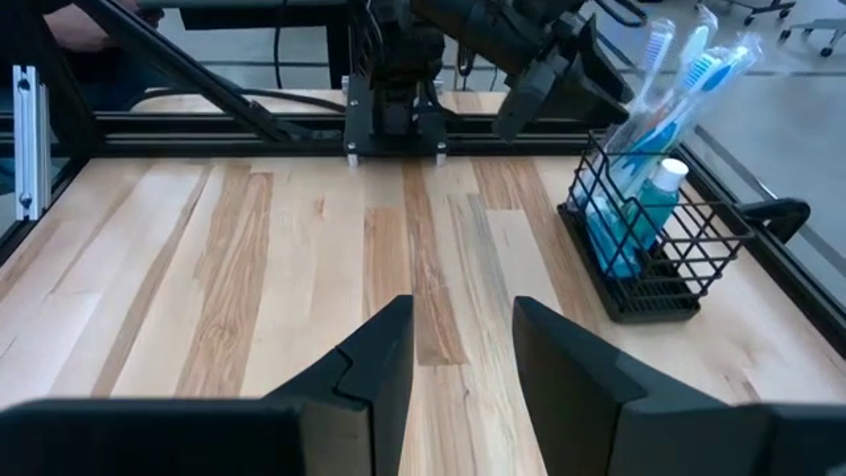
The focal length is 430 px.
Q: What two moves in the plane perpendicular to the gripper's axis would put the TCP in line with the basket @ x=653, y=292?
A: 7.7 inches right, 4.9 inches down.
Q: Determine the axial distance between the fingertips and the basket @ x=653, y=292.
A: About 9.7 inches.
